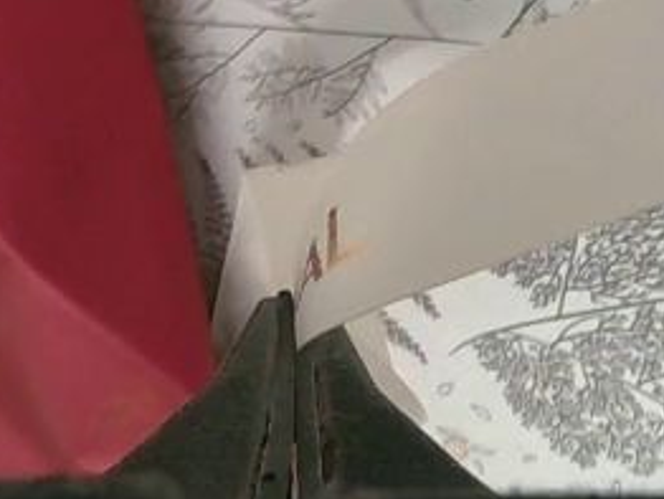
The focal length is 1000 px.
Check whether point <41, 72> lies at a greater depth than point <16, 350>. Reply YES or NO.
NO.
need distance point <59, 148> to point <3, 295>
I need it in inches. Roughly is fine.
2 inches.
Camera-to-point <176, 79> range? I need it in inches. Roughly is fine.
12 inches.
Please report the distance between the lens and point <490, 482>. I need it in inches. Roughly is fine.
12 inches.
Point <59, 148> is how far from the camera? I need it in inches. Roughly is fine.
11 inches.
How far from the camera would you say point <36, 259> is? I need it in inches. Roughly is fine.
11 inches.
